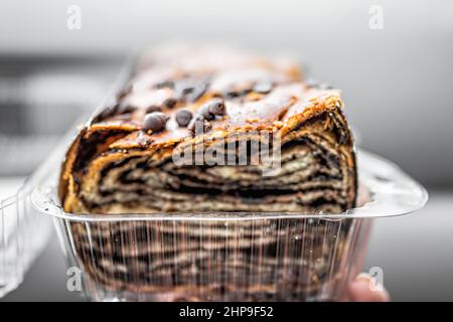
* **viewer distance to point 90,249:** 12 inches
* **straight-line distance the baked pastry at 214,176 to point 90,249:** 2 inches
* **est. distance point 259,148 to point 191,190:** 1 inch
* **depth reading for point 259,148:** 12 inches
